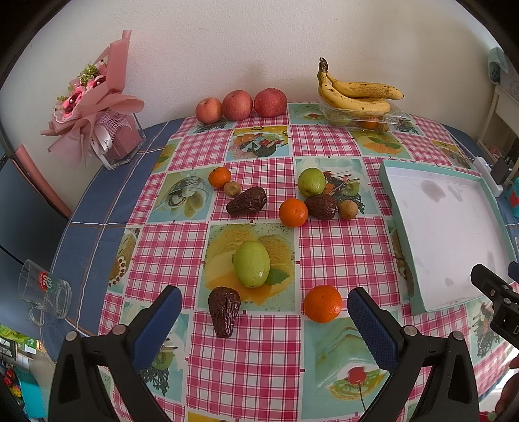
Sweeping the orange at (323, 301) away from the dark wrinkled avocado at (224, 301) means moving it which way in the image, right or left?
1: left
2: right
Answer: 2: right
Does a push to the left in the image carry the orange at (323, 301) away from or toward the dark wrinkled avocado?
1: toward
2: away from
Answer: 1: toward
